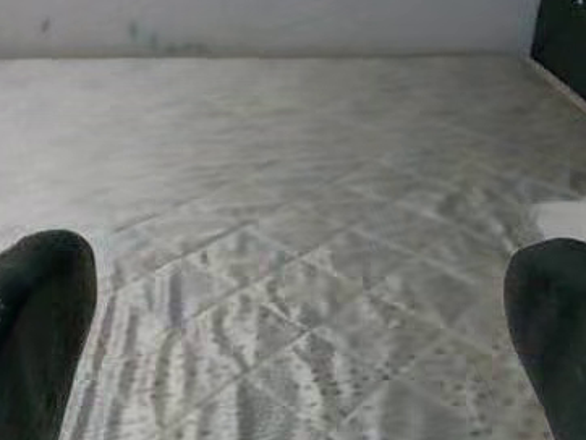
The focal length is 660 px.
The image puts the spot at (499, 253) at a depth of 78.1 cm.
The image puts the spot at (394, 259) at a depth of 76.1 cm.
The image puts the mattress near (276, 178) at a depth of 91.4 cm.
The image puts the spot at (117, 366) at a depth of 60.4 cm.
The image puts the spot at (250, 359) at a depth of 61.8 cm.
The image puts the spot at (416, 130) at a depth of 105.2 cm.
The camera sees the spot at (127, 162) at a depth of 93.9 cm.
